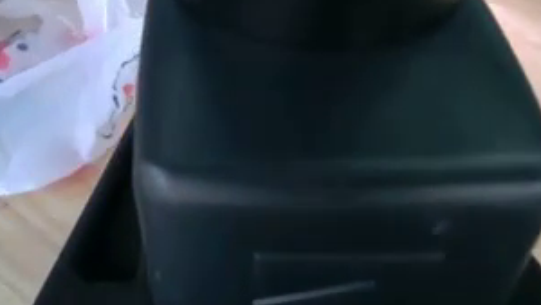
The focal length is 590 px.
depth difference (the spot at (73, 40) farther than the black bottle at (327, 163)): 13.9 inches
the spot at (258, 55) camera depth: 2.4 inches
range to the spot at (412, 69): 2.4 inches
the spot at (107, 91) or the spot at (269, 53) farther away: the spot at (107, 91)
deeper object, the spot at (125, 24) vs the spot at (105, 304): the spot at (125, 24)
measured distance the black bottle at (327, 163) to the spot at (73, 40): 15.4 inches
